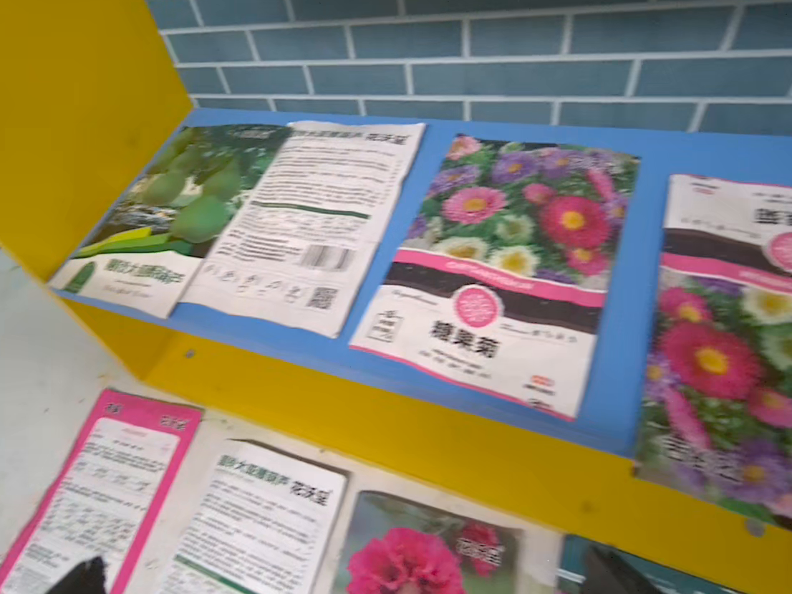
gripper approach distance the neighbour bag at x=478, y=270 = 7 inches
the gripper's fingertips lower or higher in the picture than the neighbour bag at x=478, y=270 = Lower
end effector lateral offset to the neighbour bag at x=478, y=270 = Right: 3 inches
